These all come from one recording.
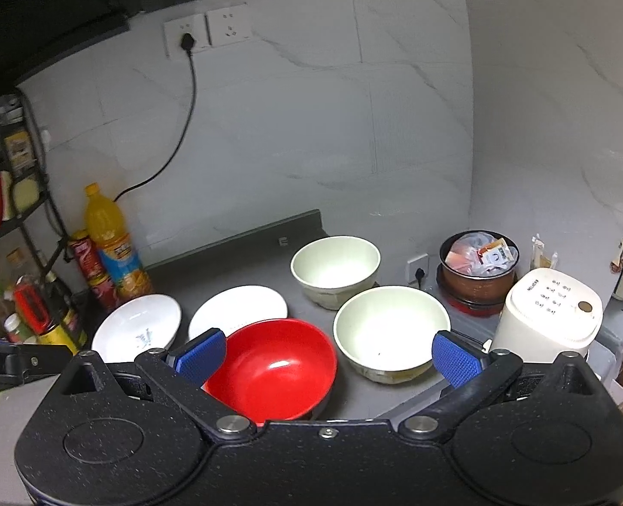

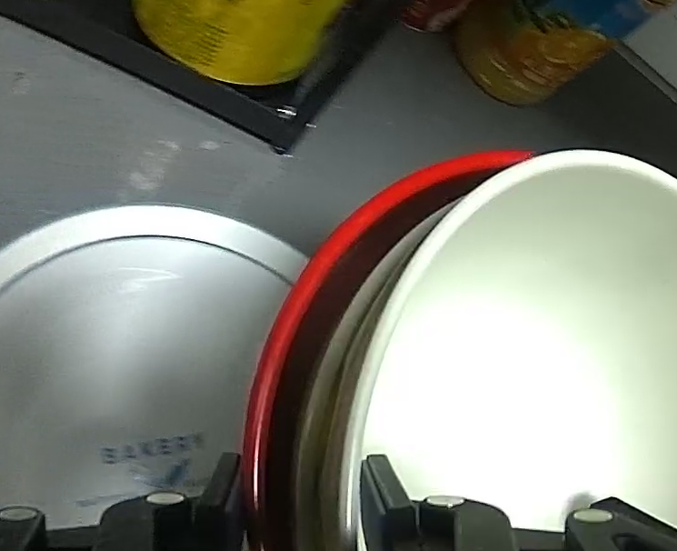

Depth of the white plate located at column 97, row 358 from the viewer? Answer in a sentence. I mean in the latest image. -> That's 24.9 cm.
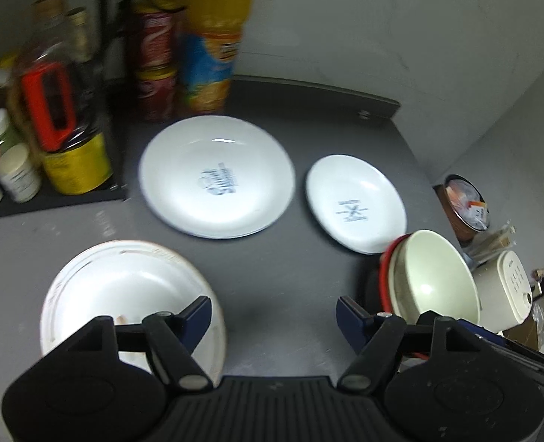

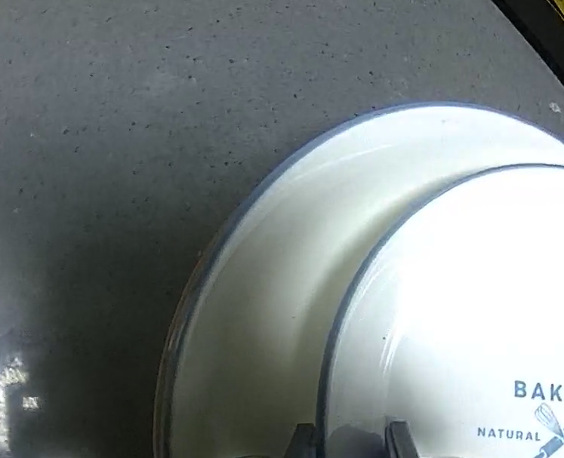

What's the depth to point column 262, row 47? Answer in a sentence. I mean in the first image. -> The depth is 54.3 cm.
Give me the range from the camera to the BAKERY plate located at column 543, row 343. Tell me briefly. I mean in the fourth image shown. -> 16.6 cm from the camera.
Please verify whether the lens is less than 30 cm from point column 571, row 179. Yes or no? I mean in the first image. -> No.
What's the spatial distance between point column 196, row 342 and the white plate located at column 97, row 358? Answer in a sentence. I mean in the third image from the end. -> It comes to 4.1 cm.
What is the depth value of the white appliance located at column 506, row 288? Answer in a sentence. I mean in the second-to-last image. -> The camera is 47.7 cm from the white appliance located at column 506, row 288.
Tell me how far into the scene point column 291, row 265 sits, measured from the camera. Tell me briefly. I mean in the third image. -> Around 34.6 cm.
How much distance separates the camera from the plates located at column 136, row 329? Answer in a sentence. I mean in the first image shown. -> The plates located at column 136, row 329 sit about 54.2 cm away.
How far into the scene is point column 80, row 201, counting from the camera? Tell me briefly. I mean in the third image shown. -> Looks like 29.2 cm.
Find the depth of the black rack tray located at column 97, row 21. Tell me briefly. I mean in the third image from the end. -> Roughly 28.5 cm from the viewpoint.
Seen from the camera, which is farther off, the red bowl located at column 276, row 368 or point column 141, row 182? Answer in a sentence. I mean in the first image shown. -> The more distant is point column 141, row 182.
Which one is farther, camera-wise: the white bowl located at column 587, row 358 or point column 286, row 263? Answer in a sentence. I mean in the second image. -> I think point column 286, row 263.
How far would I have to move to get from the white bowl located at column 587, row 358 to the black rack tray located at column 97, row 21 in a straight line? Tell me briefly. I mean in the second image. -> Just about 25.1 cm.
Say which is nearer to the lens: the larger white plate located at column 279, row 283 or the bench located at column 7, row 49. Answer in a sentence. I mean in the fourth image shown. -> The larger white plate is nearer.
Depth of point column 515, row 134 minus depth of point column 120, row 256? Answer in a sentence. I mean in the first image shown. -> Point column 515, row 134 sits 14.8 cm further back.
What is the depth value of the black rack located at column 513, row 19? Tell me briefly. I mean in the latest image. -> Estimated at 24.6 cm.
